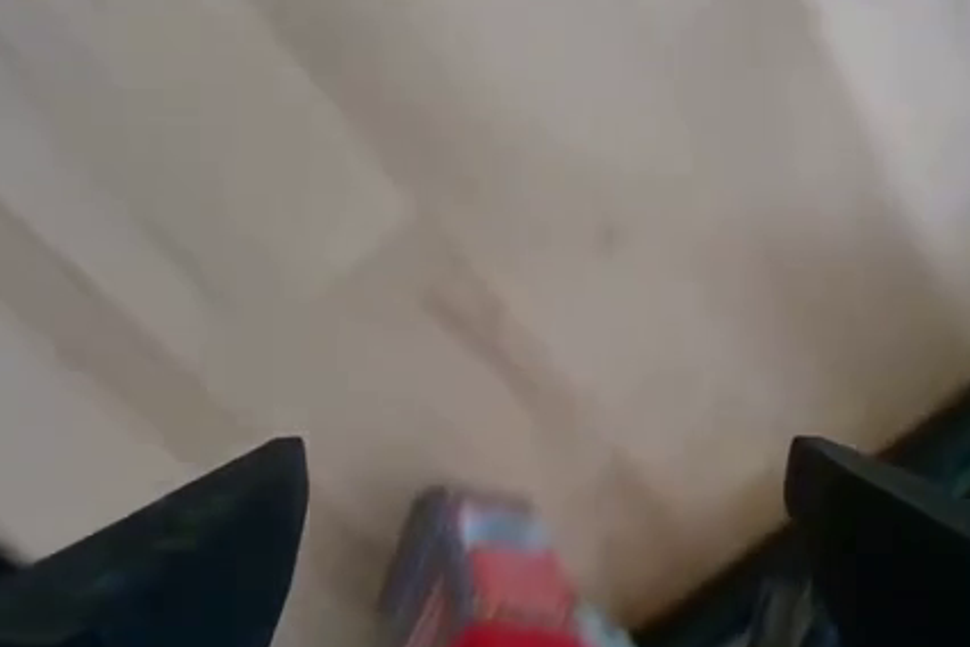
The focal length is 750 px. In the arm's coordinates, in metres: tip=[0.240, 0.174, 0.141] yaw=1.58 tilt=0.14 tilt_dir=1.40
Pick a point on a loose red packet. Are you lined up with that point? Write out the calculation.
Loose red packet: at (492, 645)
Going straight down, the gripper lands at: (459, 232)
Gap right in the picture ≈ 0.001 m
Gap up in the picture ≈ -0.105 m
Picture right, in the arm's axes = (cos(yaw), sin(yaw)) = (cos(1.58), sin(1.58)) = (-0.009, 1.000)
Picture up, in the arm's axes = (-sin(yaw), cos(yaw)) = (-1.000, -0.009)
Move = gap right × picture right + gap up × picture up = 0.001 × (-0.009, 1.000) + (-0.105) × (-1.000, -0.009) = (0.105, 0.002) m
Target = tip + move = (0.240, 0.174) + (0.105, 0.002) = (0.345, 0.176) m
Distance to move = √(0.105² + 0.002²) = 0.105 m
Lined up (within 0.02 m)? 0.105 ≥ 0.02, so no
